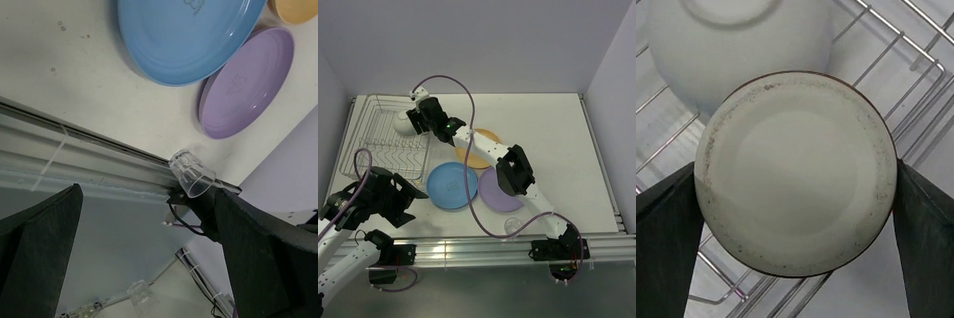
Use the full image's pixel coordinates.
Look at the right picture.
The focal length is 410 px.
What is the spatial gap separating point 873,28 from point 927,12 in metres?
0.045

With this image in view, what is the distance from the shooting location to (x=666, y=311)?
115 millimetres

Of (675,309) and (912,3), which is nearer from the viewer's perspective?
(675,309)

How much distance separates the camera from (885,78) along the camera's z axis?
0.288 meters

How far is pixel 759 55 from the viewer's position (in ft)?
0.690

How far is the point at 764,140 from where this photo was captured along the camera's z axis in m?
0.127

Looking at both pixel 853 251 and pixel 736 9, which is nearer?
pixel 853 251

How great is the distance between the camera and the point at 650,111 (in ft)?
0.935

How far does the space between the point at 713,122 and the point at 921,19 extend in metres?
0.227

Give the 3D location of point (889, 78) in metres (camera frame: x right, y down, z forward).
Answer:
(0.068, -0.058, 0.288)

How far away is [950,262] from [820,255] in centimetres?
4.9

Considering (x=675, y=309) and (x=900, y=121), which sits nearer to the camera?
(x=675, y=309)

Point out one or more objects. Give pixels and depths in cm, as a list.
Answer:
- cream cup [797, 155]: 12.7 cm

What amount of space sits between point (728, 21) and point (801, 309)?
0.176m

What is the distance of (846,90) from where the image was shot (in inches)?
5.00

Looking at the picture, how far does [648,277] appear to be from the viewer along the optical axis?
0.335 feet

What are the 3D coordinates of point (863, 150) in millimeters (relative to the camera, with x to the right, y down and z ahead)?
(21, -3, 126)

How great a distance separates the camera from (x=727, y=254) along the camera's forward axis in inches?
10.56
